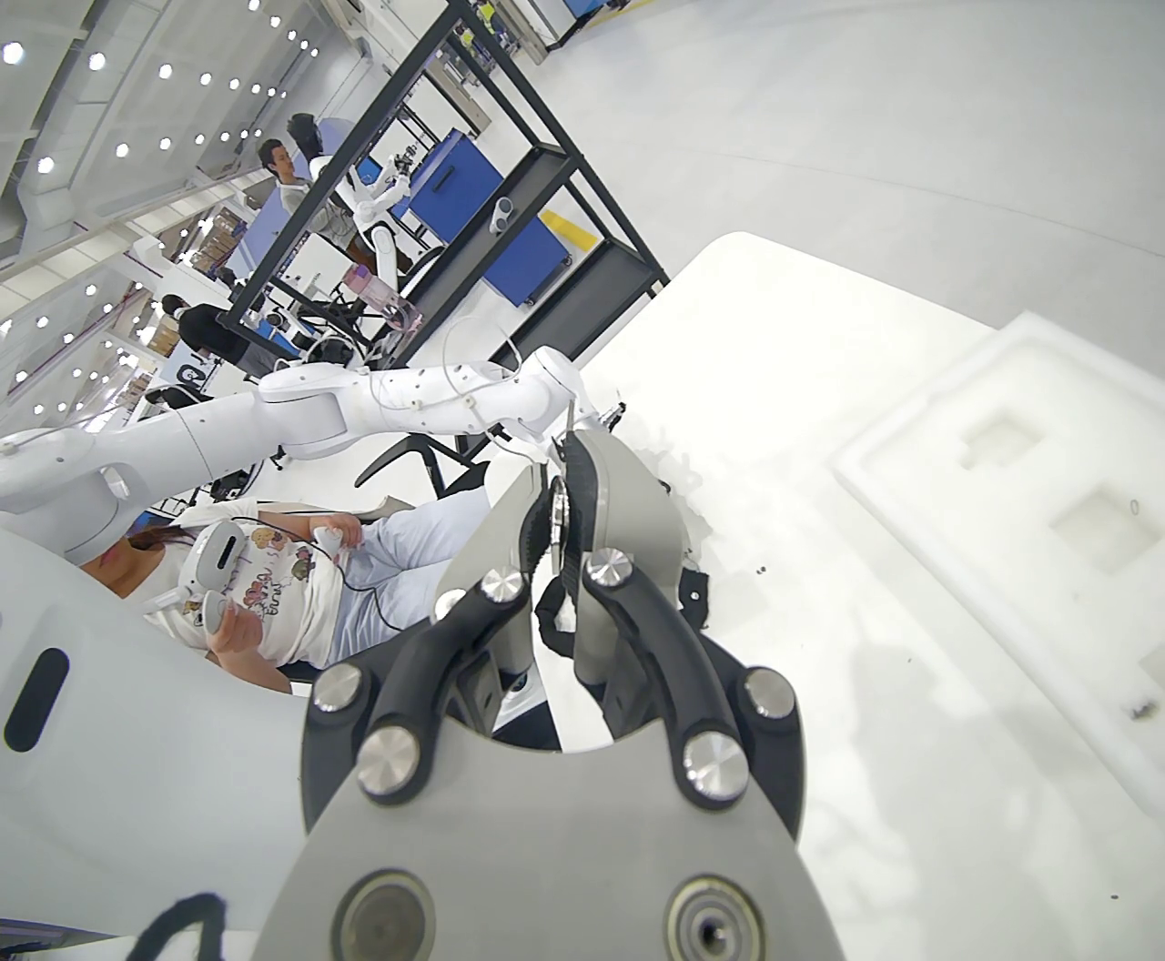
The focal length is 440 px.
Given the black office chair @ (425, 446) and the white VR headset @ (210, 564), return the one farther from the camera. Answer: the black office chair
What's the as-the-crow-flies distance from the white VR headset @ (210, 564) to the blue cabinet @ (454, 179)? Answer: 213.5 cm
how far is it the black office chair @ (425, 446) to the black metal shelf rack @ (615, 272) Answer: 67.7 cm
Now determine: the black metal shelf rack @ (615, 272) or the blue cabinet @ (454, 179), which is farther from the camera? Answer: the blue cabinet
